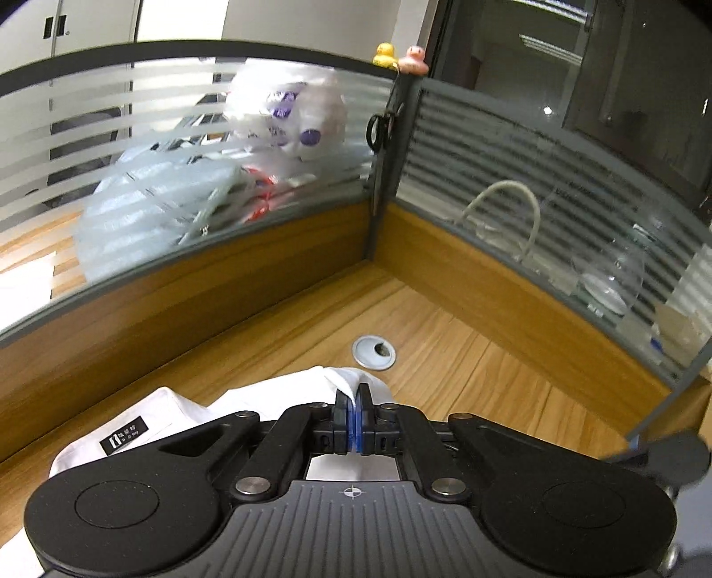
Q: Please report the distance between the lens and pixel column 502, row 231. Give it in cm.
A: 41.2
Q: How far back from the lens is pixel column 236, row 108 in cm?
A: 25.8
Q: How far is pixel column 99, row 401 from where the picture was taken in cm?
A: 26.9
Q: From the camera, how far is pixel column 516, row 94 in cm?
A: 102.9
